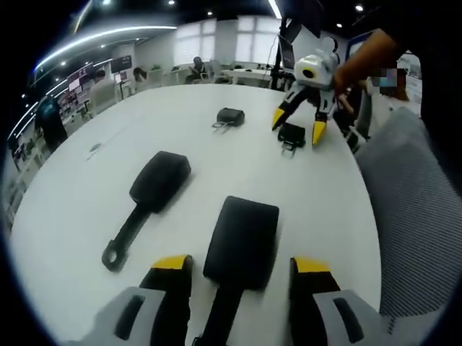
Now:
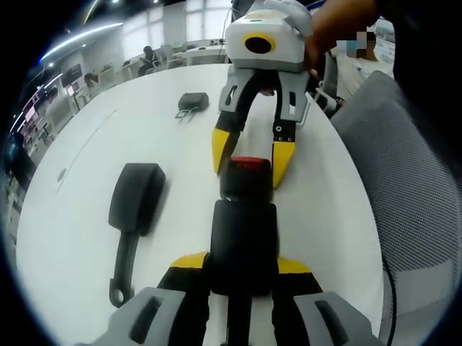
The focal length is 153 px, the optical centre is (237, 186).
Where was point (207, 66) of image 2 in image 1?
[249, 88]
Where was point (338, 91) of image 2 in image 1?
[369, 130]
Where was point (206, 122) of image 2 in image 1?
[238, 137]
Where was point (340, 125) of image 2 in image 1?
[362, 159]
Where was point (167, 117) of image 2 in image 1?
[203, 124]
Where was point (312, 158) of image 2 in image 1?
[327, 184]
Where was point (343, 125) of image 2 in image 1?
[365, 158]
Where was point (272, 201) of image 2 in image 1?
[280, 211]
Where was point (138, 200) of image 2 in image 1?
[162, 180]
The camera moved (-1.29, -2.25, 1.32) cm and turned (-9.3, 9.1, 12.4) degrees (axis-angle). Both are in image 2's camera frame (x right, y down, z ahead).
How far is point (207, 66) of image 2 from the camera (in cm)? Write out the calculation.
Same point in image 1: (249, 88)
Lens distortion: too large to triangulate
Depth: about 52.5 cm
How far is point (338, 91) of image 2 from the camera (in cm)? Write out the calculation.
Same point in image 1: (369, 130)
Lens distortion: too large to triangulate
Depth: about 68.4 cm
